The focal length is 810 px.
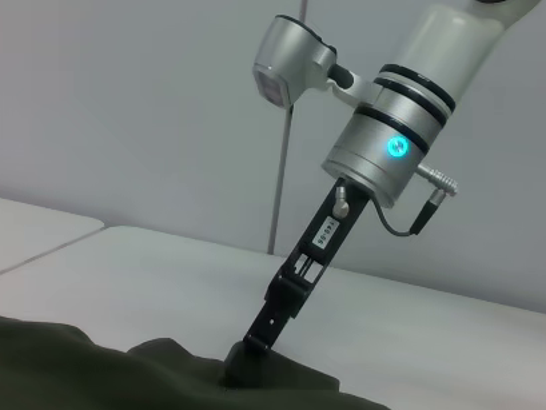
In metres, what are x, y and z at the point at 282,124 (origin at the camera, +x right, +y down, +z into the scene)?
(0.010, -0.082, 0.828)

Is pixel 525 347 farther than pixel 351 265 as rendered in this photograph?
No

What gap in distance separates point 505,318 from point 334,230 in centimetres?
31.3

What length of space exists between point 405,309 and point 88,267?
0.292 m

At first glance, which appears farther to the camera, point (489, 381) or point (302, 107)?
point (302, 107)

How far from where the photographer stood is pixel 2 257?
734mm

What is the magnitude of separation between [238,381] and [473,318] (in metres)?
0.304

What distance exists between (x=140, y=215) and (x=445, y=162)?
330 millimetres

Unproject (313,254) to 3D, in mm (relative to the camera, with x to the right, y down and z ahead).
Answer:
(26, 32, 528)

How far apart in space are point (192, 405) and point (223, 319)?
0.195 m

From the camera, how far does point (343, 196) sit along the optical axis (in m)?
0.527

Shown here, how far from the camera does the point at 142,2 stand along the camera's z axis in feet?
2.746

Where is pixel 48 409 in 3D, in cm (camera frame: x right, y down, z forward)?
(-13.0, 11.8, 47.3)

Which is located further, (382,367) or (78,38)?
(78,38)

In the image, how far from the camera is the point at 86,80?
873 millimetres

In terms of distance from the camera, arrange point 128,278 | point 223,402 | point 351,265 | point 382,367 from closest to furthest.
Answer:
point 223,402 < point 382,367 < point 128,278 < point 351,265

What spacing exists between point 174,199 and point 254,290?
178 millimetres

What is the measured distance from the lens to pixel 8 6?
875 mm

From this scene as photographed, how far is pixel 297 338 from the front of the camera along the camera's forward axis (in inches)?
25.76

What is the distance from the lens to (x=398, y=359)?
64.1 cm

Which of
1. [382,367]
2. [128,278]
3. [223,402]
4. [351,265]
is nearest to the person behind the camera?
[223,402]

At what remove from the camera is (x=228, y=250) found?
2.811 ft

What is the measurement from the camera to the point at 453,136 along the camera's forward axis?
2.600 ft
